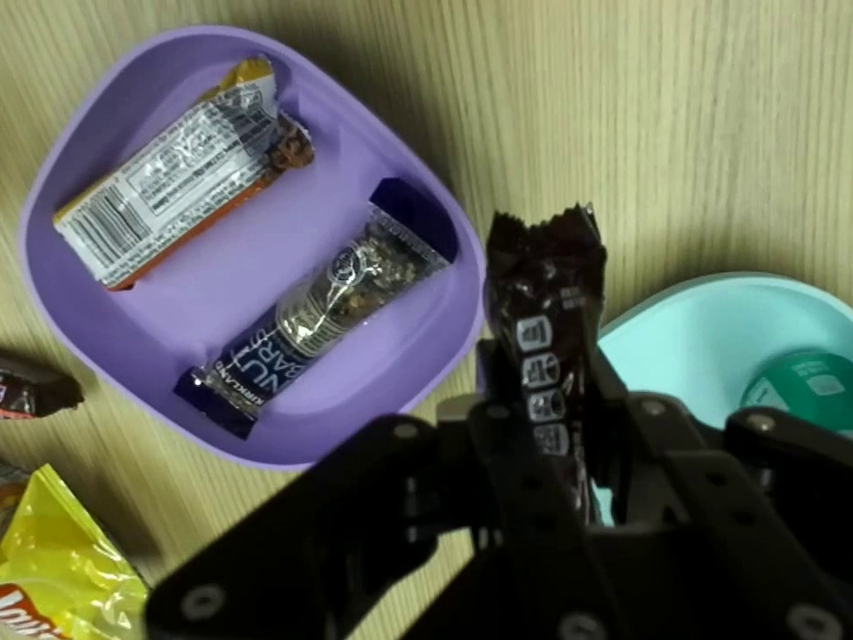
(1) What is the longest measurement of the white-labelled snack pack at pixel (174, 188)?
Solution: 109 mm.
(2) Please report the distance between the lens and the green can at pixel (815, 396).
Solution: 265 mm.
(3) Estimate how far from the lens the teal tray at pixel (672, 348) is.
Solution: 306 mm.
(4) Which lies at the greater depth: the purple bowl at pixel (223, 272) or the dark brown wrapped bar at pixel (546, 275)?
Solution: The purple bowl.
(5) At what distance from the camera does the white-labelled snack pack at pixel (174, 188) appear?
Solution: 263 mm.
